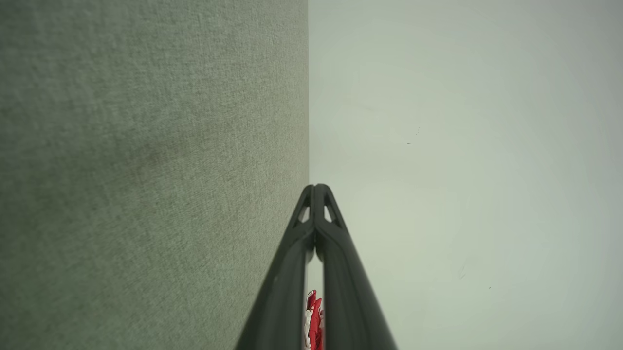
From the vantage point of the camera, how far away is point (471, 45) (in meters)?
0.353

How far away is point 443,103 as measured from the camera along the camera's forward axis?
1.221ft

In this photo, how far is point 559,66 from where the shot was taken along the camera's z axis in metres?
0.332

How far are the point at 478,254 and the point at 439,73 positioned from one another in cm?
32.6

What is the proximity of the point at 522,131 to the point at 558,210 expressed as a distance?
0.546 feet

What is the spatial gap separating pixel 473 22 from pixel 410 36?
0.093 meters

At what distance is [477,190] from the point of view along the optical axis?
38.3 cm

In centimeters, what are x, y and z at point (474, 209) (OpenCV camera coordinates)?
(28.1, 6.9, 39.5)

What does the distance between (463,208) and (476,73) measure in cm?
21.9

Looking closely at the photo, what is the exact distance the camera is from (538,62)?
0.332 m

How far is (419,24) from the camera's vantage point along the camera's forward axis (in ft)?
1.234

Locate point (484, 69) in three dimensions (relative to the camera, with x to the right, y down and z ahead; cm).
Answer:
(26.7, -15.1, 34.9)

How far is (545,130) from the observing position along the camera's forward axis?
35.6 cm

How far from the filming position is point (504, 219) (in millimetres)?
394

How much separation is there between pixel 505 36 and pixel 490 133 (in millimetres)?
143

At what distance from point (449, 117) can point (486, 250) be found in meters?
0.250

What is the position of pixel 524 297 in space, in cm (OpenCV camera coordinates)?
(40.3, 24.2, 41.8)

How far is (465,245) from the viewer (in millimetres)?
415
